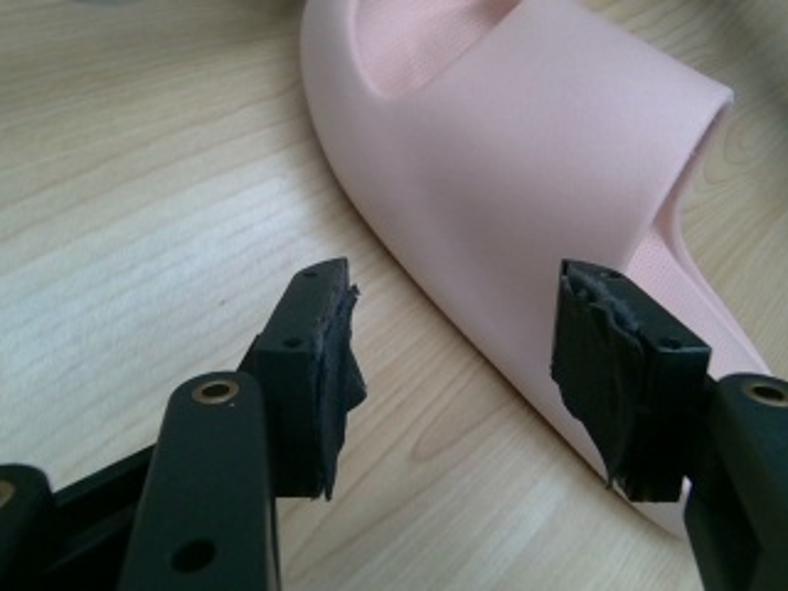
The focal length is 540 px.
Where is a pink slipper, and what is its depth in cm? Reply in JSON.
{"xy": [510, 124], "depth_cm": 15.4}
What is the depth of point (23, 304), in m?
0.136
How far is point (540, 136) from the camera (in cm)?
15.2
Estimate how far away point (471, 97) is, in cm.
15.7
